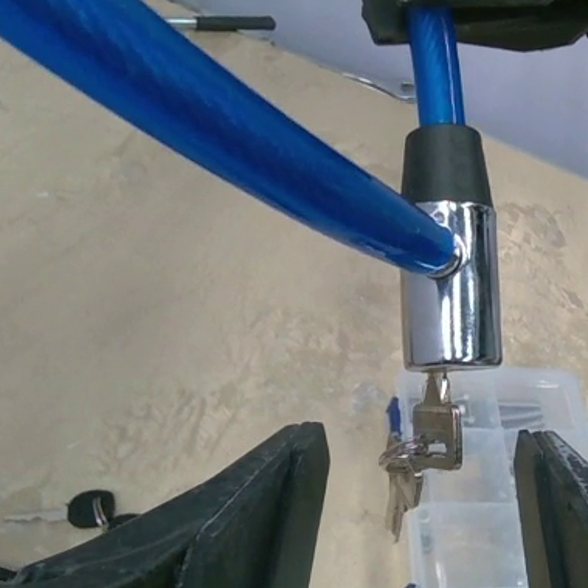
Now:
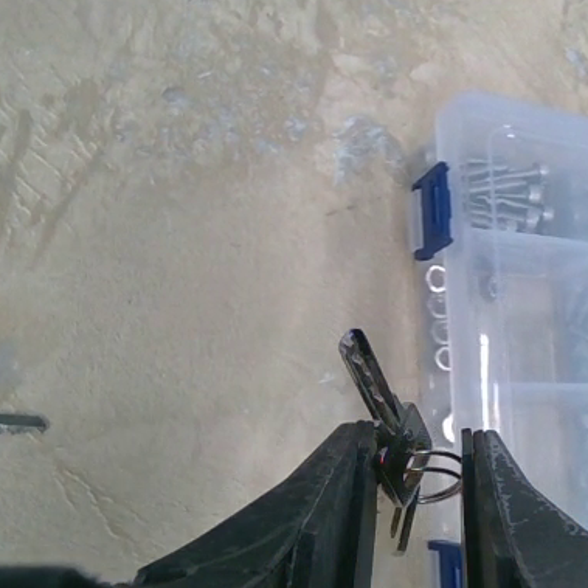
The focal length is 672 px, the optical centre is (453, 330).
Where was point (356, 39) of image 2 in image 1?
[359, 343]
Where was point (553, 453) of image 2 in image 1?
[467, 541]
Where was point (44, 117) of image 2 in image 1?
[210, 400]
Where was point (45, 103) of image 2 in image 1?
[211, 394]
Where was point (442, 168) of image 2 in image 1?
[395, 399]
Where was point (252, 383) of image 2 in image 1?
hidden
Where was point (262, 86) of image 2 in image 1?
[311, 373]
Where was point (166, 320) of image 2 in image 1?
hidden
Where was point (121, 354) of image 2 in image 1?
hidden
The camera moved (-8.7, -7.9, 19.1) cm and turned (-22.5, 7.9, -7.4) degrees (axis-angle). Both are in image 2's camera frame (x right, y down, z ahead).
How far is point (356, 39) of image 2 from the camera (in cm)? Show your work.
Match in image 1: (359, 343)
Lens distortion: small
With the camera's turn undone = (359, 343) rotated by (22.5, -7.9, 7.4) degrees = (267, 42)
Shift in x = 267 - 356 = -89 px
Pixels from centre = 267 - 453 = -186 px
Depth = (focal length * move right - pixels from centre * move ahead) / shift = (672 * (-8.7) - (-186) * 19.1) / (-89) = (-5846.4 - (-3552.6)) / (-89) = -2293.8 / (-89) = 25.8 cm
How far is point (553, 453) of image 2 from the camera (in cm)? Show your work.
Match in image 1: (467, 541)
Lens distortion: small
With the camera's turn undone = (467, 541) rotated by (22.5, -7.9, 7.4) degrees = (365, 265)
Shift in x = 365 - 553 = -188 px
Pixels from centre = 365 - 453 = -88 px
Depth = (focal length * move right - pixels from centre * move ahead) / shift = (672 * (-8.7) - (-88) * 19.1) / (-188) = (-5846.4 - (-1680.8)) / (-188) = -4165.6 / (-188) = 22.2 cm
